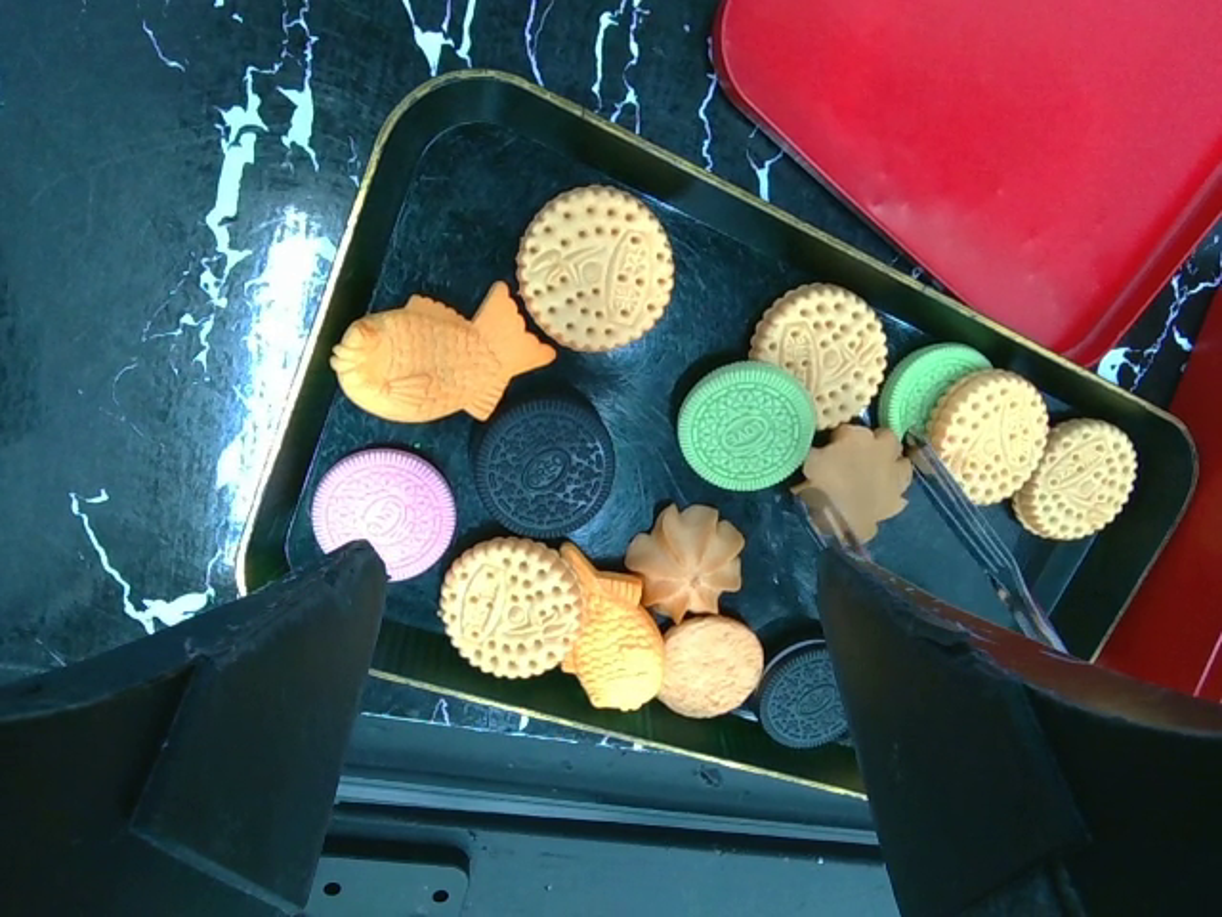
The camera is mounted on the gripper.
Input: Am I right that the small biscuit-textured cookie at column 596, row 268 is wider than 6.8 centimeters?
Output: No.
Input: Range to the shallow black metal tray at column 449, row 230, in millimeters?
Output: 222 millimeters.
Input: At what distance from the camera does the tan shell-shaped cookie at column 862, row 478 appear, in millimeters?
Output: 256 millimeters.
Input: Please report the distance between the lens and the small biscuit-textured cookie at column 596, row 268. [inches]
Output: 8.7 inches.
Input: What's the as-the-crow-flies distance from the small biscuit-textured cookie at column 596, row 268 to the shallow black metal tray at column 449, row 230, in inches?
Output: 1.8 inches.
